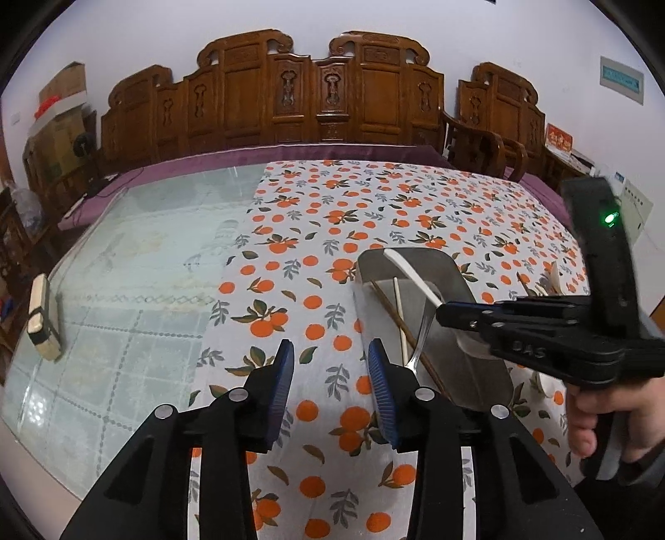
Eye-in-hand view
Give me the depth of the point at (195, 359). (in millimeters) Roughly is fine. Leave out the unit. 251
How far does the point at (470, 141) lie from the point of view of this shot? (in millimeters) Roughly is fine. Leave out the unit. 847
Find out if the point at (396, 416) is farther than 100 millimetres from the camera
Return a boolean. false
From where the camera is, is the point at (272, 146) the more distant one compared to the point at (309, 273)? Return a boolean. true
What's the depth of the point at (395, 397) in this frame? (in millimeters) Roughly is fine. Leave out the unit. 82
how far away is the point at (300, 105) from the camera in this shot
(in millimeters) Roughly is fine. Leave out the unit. 1048
